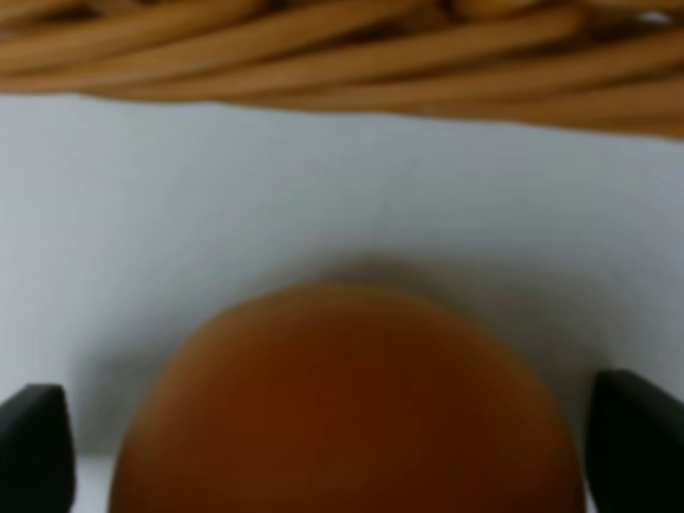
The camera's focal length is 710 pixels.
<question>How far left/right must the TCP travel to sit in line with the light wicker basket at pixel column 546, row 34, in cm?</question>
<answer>right 3.2</answer>
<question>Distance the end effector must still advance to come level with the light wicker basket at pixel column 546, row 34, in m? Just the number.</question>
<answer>0.015</answer>
